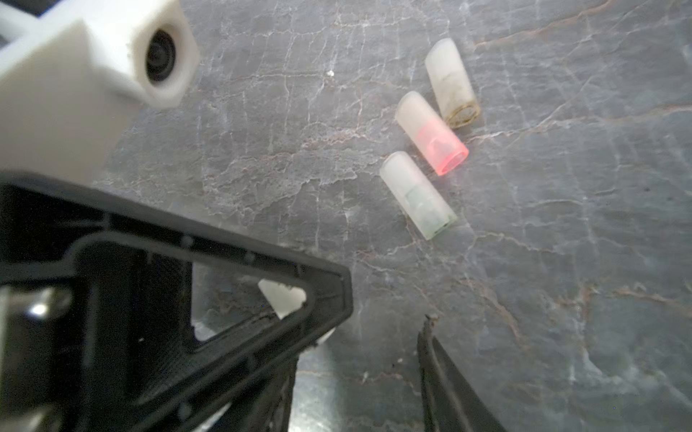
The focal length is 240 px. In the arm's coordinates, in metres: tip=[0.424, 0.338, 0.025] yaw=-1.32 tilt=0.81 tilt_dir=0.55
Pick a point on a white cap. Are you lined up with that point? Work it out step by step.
White cap: pixel (419, 198)
Where the gripper would land if it went straight down: (359, 344)
Gap right in the image ≈ 0.029 m
Gap up in the image ≈ 0.053 m
Image right, in the arm's axes = (cos(yaw), sin(yaw)) = (cos(-1.32), sin(-1.32)) = (0.248, -0.969)
Image up, in the arm's axes = (-sin(yaw), cos(yaw)) = (0.969, 0.248)
Move = gap right * image right + gap up * image up = 0.029 * (0.248, -0.969) + 0.053 * (0.969, 0.248) = (0.059, -0.015) m
Goal = tip + move = (0.424, 0.338) + (0.059, -0.015) = (0.483, 0.323) m
Distance to move = sqrt(0.059^2 + (-0.015)^2) = 0.061 m
Lined up (within 0.02 m)? 0.061 >= 0.02, so no
